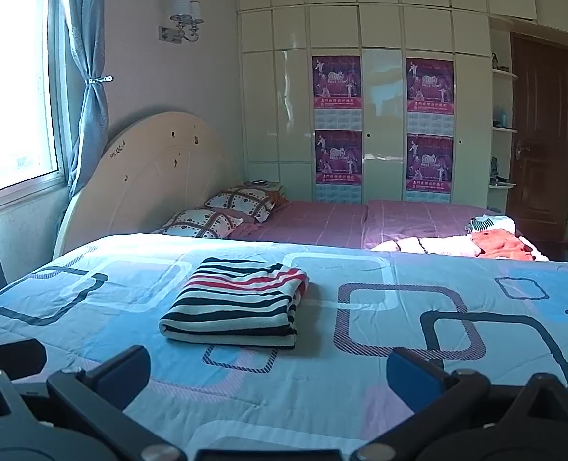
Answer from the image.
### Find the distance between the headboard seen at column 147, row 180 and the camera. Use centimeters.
Around 169.4 centimeters.

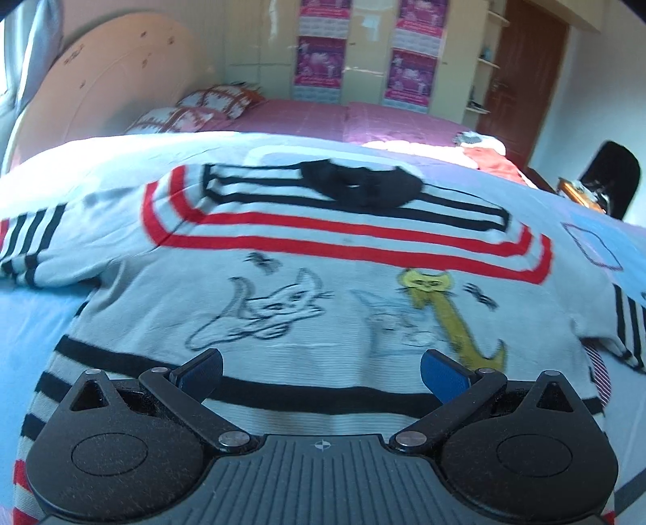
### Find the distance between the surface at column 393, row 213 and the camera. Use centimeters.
Around 31.9 centimeters.

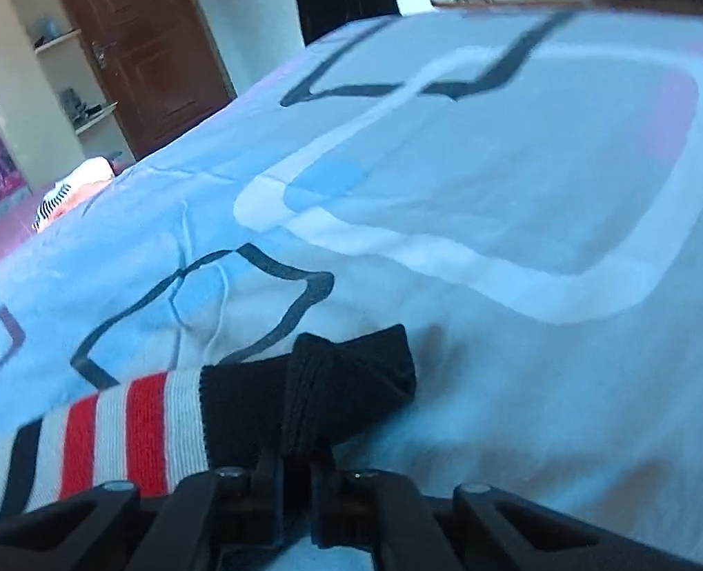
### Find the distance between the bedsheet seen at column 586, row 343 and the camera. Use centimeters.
Around 15.0 centimeters.

